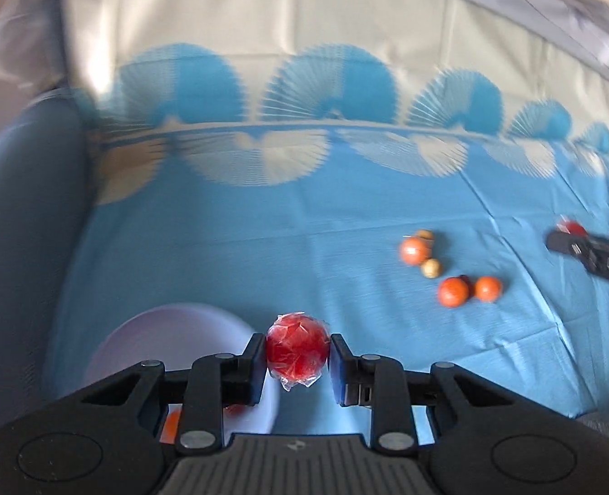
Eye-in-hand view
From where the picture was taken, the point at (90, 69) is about 44.5 cm away.
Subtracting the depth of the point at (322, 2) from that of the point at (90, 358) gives -16.2 cm.
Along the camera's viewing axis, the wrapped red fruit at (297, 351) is 13.4 cm out.
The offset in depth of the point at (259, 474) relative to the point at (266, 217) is -43.0 cm.
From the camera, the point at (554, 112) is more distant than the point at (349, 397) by 56.2 cm.
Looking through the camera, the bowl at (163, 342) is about 33.0 cm away.
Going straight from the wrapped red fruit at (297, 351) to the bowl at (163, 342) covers 25.2 cm.
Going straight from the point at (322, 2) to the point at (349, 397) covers 60.7 cm.
